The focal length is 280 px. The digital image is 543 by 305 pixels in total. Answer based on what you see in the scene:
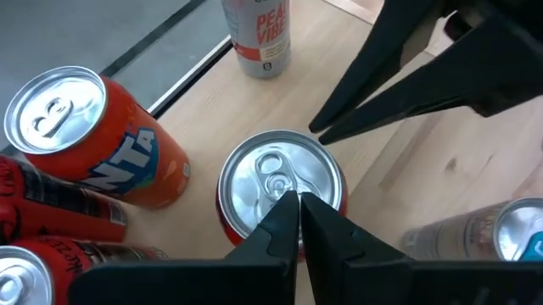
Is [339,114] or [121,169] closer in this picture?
[339,114]

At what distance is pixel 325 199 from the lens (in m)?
0.117

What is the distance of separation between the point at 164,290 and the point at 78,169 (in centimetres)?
14.3

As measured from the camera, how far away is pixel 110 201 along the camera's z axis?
0.223 meters

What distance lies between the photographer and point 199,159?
259 mm

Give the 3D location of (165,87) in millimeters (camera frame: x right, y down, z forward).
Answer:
(-546, -339, 1374)

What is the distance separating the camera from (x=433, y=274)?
1.36 inches

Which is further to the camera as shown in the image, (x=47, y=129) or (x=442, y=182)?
(x=442, y=182)

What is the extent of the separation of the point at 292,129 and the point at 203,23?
150.3cm

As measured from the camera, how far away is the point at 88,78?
0.151 metres

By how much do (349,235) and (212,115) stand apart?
0.230 meters

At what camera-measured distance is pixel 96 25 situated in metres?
1.575

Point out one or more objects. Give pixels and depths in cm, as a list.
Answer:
- red cola can [280,183]: 12.1 cm
- tall white peach-flavoured can [257,34]: 22.9 cm

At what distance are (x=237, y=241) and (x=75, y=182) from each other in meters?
0.109

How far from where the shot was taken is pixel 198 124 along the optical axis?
0.896 ft

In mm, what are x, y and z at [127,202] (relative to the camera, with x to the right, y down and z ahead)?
(-110, 35, 205)

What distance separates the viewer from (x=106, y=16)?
159.9 cm

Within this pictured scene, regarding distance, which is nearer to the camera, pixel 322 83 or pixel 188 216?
pixel 188 216
